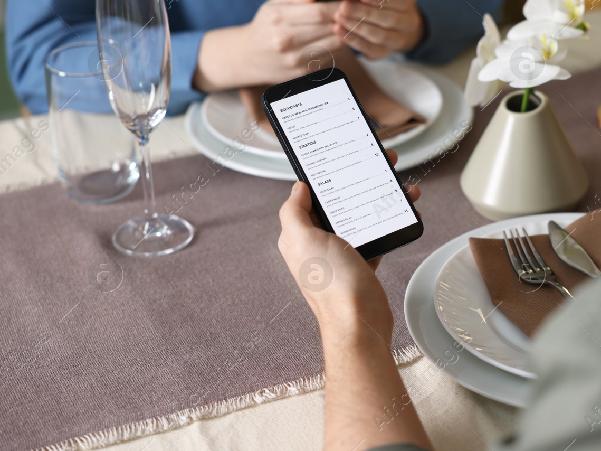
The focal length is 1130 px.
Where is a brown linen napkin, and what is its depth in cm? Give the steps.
Pixel: (364, 90)
Edge pixels: (239, 90), (423, 116)
Span in pixels = √((423 - 239)² + (116 - 90)²) = 186 px
Actual span ≈ 18.5 cm
Depth = focal length · actual span / span in pixels = 1130 · 18.5 / 186 = 112.4 cm
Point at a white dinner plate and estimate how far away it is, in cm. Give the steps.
Pixel: (284, 170)
Edge pixels: (200, 152), (471, 121)
Span in pixels = √((471 - 200)² + (152 - 121)²) = 273 px
Actual span ≈ 26.1 cm
Depth = focal length · actual span / span in pixels = 1130 · 26.1 / 273 = 108.0 cm
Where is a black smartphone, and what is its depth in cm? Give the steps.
Pixel: (342, 162)
Edge pixels: (291, 79), (394, 248)
Span in pixels = √((394 - 291)² + (248 - 79)²) = 198 px
Actual span ≈ 15.6 cm
Depth = focal length · actual span / span in pixels = 1130 · 15.6 / 198 = 89.0 cm
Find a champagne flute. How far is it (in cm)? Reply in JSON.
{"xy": [139, 87], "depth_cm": 94.3}
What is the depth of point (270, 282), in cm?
91.5
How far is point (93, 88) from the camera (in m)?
1.004
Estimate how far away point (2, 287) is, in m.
0.912
